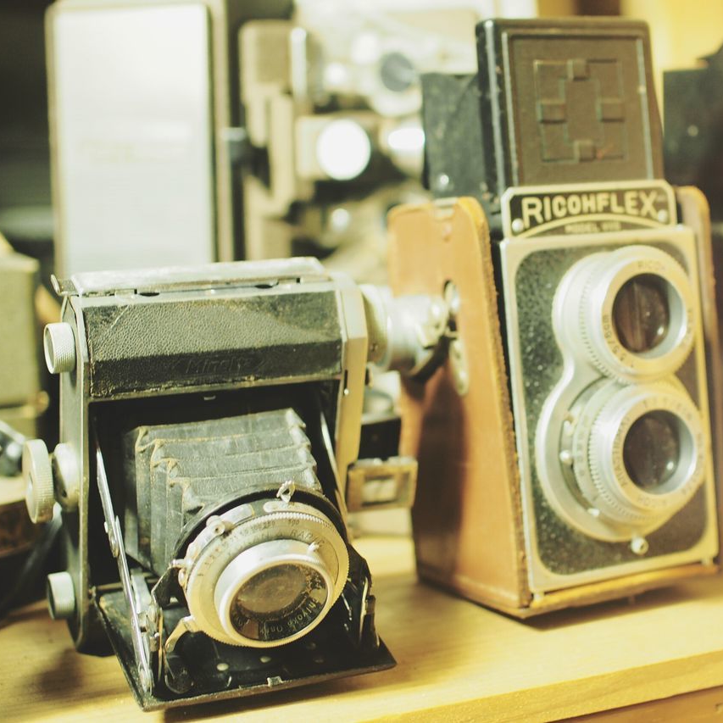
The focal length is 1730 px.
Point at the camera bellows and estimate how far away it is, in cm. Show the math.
Location: (206, 472)
Edge pixels: (128, 509), (301, 426)
Apparent size = √((301 - 128)² + (509 - 426)²) = 192 px
Real size ≈ 5.6 cm
Depth = focal length × real size / apparent size = 1730 × 5.6 / 192 = 50.5 cm
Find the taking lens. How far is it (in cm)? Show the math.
Location: (279, 602)
Edge pixels: (231, 623), (325, 580)
Apparent size = √((325 - 231)² + (623 - 580)²) = 103 px
Real size ≈ 2.9 cm
Depth = focal length × real size / apparent size = 1730 × 2.9 / 103 = 48.7 cm
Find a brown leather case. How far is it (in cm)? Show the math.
Location: (486, 424)
Edge pixels: (447, 202), (521, 615)
Apparent size = √((521 - 447)² + (615 - 202)²) = 420 px
Real size ≈ 13.8 cm
Depth = focal length × real size / apparent size = 1730 × 13.8 / 420 = 56.8 cm
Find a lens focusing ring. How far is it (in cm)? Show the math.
Location: (256, 557)
Edge pixels: (186, 600), (342, 537)
Apparent size = √((342 - 186)² + (600 - 537)²) = 168 px
Real size ≈ 4.7 cm
Depth = focal length × real size / apparent size = 1730 × 4.7 / 168 = 48.4 cm
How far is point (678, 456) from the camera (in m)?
0.566
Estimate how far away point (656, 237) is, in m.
0.571
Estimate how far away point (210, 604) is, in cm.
47.7
